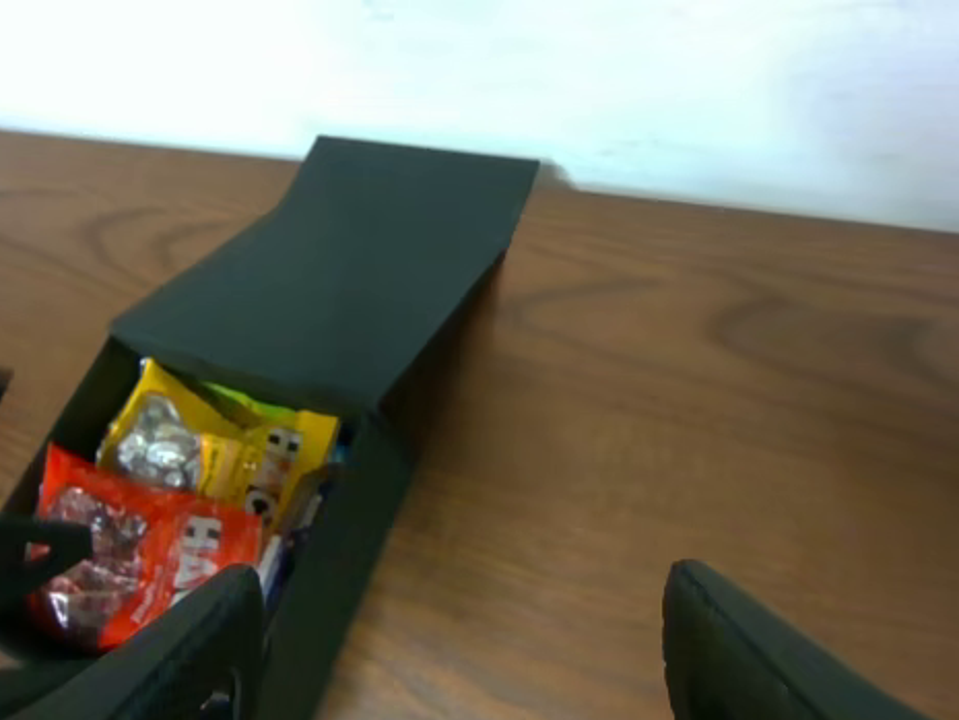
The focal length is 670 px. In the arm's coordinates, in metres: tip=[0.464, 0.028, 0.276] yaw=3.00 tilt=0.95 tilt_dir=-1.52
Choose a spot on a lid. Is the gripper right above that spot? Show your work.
Lid: at (302, 318)
Spot straight below the gripper: (596, 700)
Offset right in the image ≈ -0.155 m
Offset up in the image ≈ 0.210 m
Image right, in the arm's axes = (cos(yaw), sin(yaw)) = (cos(3.00), sin(3.00)) = (-0.990, 0.141)
Image up, in the arm's axes = (-sin(yaw), cos(yaw)) = (-0.141, -0.990)
Move = offset right · image right + offset up · image up = -0.155 · (-0.990, 0.141) + 0.210 · (-0.141, -0.990) = (0.124, -0.230) m
Goal = tip + move = (0.464, 0.028) + (0.124, -0.230) = (0.588, -0.202) m
Distance to move = √(0.124² + (-0.230)²) = 0.261 m
Lined up (within 0.02 m)? 0.261 ≥ 0.02, so no
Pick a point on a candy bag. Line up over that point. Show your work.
Candy bag: at (168, 535)
Spot straight below the gripper: (596, 700)
Offset right in the image ≈ -0.209 m
Offset up in the image ≈ 0.074 m
Image right, in the arm's axes = (cos(yaw), sin(yaw)) = (cos(3.00), sin(3.00)) = (-0.990, 0.141)
Image up, in the arm's axes = (-sin(yaw), cos(yaw)) = (-0.141, -0.990)
Move = offset right · image right + offset up · image up = -0.209 · (-0.990, 0.141) + 0.074 · (-0.141, -0.990) = (0.196, -0.103) m
Goal = tip + move = (0.464, 0.028) + (0.196, -0.103) = (0.660, -0.075) m
Distance to move = √(0.196² + (-0.103)²) = 0.221 m
Lined up before moving (within 0.02 m)? 0.221 ≥ 0.02, so no
